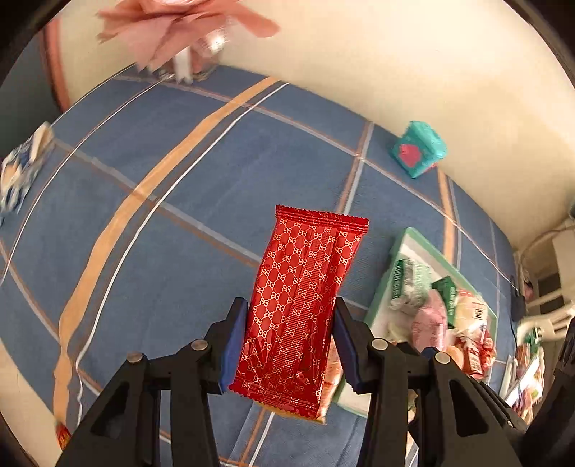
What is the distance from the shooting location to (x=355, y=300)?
232 mm

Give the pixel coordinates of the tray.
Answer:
(397, 248)

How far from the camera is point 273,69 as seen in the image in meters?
0.385

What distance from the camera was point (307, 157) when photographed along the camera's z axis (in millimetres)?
291

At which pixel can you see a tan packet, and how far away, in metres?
(331, 377), 0.165 metres

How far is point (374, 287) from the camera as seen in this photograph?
0.243m

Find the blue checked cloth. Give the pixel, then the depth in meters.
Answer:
(180, 201), 0.223 meters

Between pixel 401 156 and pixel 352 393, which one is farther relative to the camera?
pixel 401 156

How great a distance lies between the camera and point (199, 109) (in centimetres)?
28.7

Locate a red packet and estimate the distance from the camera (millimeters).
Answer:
(302, 305), 111 millimeters

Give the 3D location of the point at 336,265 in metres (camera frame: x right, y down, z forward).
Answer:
(0.027, 0.010, 0.116)

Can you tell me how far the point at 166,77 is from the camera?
12.11 inches

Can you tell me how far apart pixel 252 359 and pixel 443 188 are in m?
0.485

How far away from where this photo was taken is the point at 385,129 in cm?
39.9

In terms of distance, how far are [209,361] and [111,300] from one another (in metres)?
0.176

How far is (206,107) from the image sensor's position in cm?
29.0

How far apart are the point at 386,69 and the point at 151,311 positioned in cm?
56.0

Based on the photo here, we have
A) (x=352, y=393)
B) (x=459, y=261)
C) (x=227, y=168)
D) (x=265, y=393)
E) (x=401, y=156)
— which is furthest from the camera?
(x=401, y=156)

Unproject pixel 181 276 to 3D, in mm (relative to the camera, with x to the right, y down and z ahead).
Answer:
(-102, 29, 196)

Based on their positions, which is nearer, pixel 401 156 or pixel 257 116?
pixel 257 116

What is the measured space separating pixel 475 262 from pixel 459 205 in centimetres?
13.4
